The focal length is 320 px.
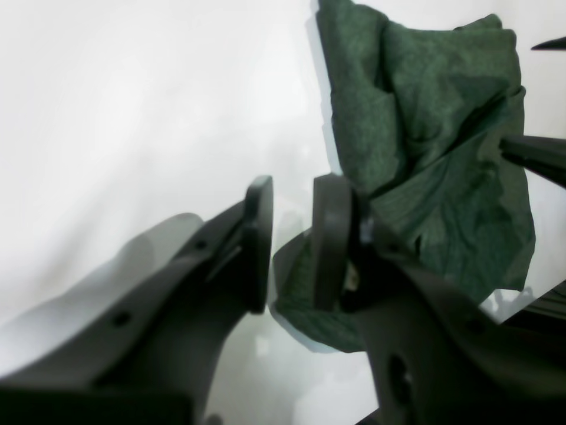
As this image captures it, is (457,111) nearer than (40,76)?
No

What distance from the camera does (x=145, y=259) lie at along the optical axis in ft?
0.45

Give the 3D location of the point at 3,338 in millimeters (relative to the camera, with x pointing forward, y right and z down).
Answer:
(115, -96, 43)

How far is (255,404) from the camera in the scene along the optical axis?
0.17 m

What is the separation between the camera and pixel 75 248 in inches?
4.90

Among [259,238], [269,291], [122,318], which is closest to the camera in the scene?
[122,318]

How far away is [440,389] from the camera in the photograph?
0.192 feet

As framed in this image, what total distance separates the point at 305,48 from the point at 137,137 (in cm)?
10.1

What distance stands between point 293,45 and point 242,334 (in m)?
0.15

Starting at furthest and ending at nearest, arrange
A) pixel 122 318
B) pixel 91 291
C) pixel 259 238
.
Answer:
pixel 91 291 → pixel 259 238 → pixel 122 318

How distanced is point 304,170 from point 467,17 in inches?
8.44

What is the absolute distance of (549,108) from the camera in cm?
36.2

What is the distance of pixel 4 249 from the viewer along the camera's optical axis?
114mm

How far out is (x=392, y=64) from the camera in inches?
7.17

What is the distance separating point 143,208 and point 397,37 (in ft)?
0.54

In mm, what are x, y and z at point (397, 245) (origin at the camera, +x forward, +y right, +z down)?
(84, 31, 9)

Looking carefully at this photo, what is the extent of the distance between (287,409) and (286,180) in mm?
128

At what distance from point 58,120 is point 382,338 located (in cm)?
13.1

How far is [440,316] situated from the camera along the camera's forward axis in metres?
0.06

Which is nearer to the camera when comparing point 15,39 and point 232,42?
point 15,39

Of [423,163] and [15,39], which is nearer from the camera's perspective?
[15,39]

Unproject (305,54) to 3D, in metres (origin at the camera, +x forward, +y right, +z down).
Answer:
(0.175, 0.012, -0.086)

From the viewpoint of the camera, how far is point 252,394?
6.60 inches
